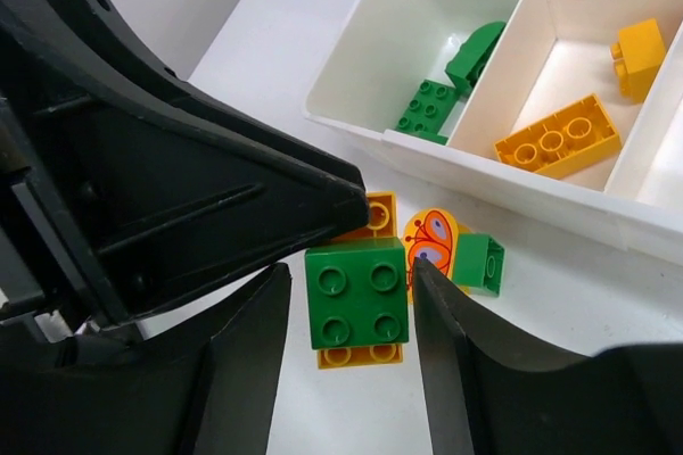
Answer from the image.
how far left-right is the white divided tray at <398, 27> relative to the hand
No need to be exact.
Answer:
right by 30 millimeters
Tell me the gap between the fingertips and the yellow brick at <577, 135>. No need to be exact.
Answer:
184 millimeters
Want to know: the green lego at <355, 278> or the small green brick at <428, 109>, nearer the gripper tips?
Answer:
the green lego
